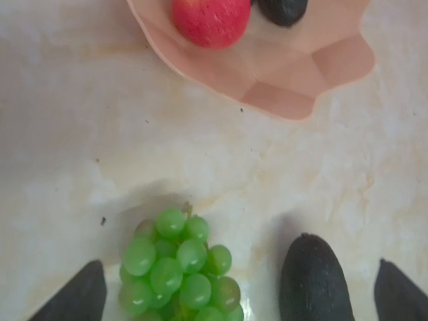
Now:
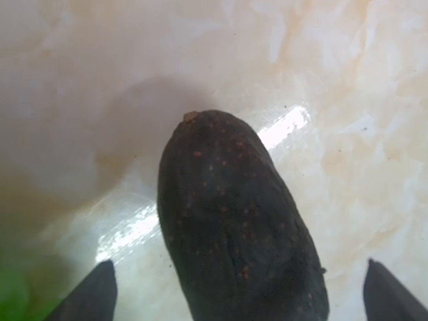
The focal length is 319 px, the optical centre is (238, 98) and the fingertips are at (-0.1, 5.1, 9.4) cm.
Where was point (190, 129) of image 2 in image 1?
[305, 241]
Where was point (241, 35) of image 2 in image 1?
[315, 205]
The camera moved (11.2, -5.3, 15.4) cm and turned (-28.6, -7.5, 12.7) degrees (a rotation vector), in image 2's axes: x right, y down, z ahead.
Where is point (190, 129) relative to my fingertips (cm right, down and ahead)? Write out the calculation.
Same point in image 1: (305, 241)
Lens distortion: small
Corrected for the turn = (305, 241) rotated by (28.6, 7.5, -12.7) degrees = (355, 54)
Parallax in x = 355 - 190 = 165 px
Pixels from centre = 355 - 238 = 117 px
Depth = (focal length * move right - pixels from centre * move ahead) / parallax = (319 * 11.2 - 117 * 15.4) / 165 = (3572.8 - 1801.8) / 165 = 1771 / 165 = 10.7 cm
Right of the camera = (x - centre x) * depth / focal length = (190 - 238) * 10.7 / 319 = -1.6 cm
Down from the camera = (y - centre y) * depth / focal length = (129 - 98) * 10.7 / 319 = 1.0 cm
From the fingertips = (right, down, depth) - fingertips = (-1.6, 1.0, 10.7) - (-0.1, 5.1, 9.4) = (-1.5, -4.1, 1.3) cm
Would closing now pinch that exact spot? no
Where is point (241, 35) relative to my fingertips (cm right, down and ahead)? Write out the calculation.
Same point in image 1: (315, 205)
Lens distortion: small
Corrected for the turn = (315, 205) rotated by (28.6, 7.5, -12.7) degrees = (363, 19)
Parallax in x = 363 - 241 = 122 px
Pixels from centre = 363 - 238 = 125 px
Depth = (focal length * move right - pixels from centre * move ahead) / parallax = (319 * 11.2 - 125 * 15.4) / 122 = (3572.8 - 1925) / 122 = 1647.8 / 122 = 13.5 cm
Right of the camera: about 0.1 cm
Down from the camera: about -2.5 cm
From the fingertips = (right, down, depth) - fingertips = (0.1, -2.5, 13.5) - (-0.1, 5.1, 9.4) = (0.2, -7.6, 4.1) cm
Would closing now pinch that exact spot? no
